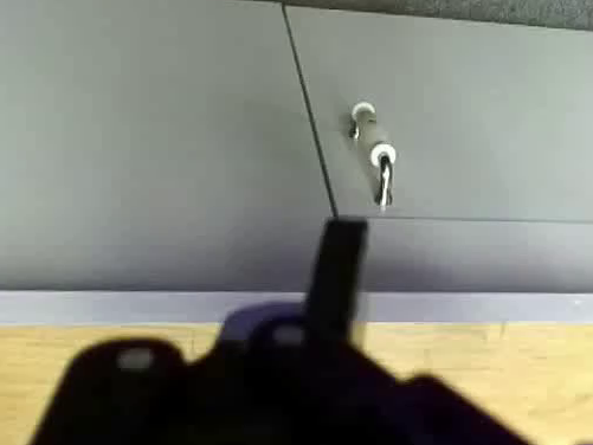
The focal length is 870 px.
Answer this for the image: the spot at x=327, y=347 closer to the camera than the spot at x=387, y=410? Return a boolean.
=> False
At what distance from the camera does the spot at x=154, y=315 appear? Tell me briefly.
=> Somewhere near 0.447 m.
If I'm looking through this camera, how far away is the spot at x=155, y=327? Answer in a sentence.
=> I'd say 0.445 m.
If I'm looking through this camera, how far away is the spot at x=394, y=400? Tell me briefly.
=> About 0.095 m.
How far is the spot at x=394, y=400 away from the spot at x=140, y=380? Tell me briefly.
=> About 0.032 m, straight-line.
